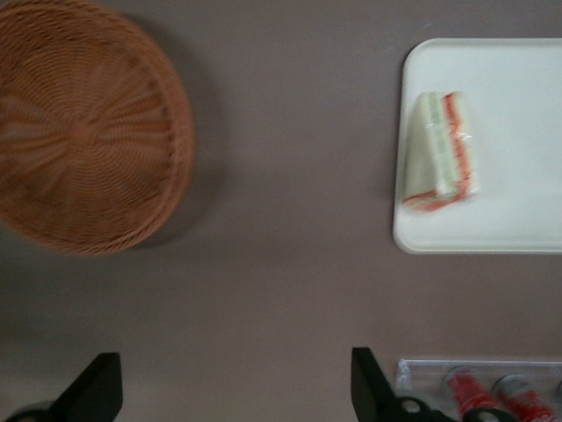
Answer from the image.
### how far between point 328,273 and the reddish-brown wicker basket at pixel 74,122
~385 mm

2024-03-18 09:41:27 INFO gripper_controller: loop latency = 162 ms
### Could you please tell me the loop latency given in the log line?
162 ms

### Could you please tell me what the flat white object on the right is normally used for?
Holding or serving food

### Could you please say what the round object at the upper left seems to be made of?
Woven wicker or a similar material

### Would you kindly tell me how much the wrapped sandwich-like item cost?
I'm sorry, but the photo can't show how much it cost.

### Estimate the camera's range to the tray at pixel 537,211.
~504 mm

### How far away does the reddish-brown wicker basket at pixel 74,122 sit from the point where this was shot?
~508 mm

